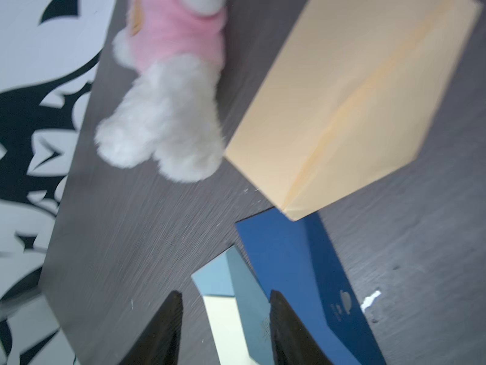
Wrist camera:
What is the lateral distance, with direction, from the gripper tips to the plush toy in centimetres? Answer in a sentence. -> To line the gripper up with the plush toy, it needs to move 6.3 cm left.
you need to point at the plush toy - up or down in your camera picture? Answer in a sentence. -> For pointing at the plush toy, the required shift in the wrist image is up.
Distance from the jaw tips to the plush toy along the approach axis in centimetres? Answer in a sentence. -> Projected onto the approach axis, the distance from the fingertips to the plush toy comes to 13.3 cm.
